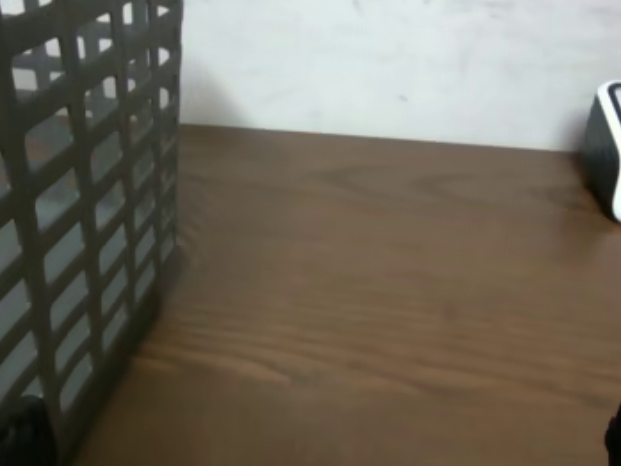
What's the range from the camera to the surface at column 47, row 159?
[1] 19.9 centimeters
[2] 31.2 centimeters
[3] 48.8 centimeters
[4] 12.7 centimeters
1

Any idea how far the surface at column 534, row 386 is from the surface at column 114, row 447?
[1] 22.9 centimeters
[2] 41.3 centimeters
1

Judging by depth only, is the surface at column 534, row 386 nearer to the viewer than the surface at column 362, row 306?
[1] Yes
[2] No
1

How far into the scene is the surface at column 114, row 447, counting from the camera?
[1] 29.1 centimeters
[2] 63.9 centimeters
1

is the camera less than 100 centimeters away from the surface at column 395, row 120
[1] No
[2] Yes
2

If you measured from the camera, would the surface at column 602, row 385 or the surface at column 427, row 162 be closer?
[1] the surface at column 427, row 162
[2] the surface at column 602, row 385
2

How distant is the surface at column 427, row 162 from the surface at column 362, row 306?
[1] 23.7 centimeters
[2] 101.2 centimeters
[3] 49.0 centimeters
1

